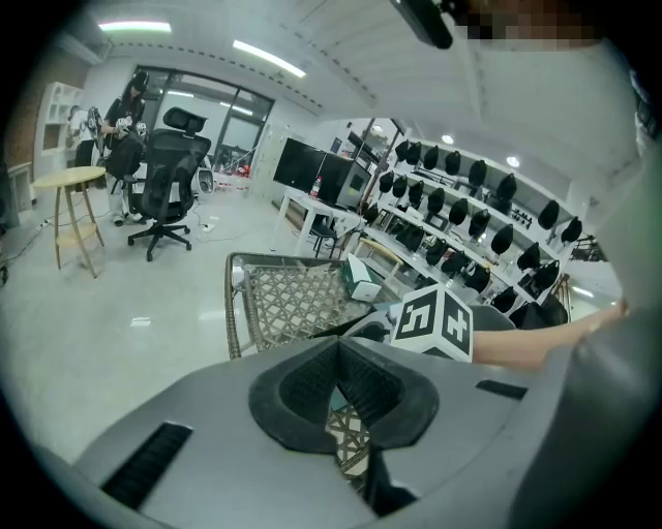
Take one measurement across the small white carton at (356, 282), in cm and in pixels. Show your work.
True size ≈ 9.7 cm
Edge pixels: (349, 291), (368, 269)
Size in the image = sqrt((368 - 349)^2 + (291 - 269)^2) = 29 px
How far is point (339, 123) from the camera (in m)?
3.61
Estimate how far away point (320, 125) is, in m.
3.40
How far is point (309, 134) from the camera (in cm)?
343.0
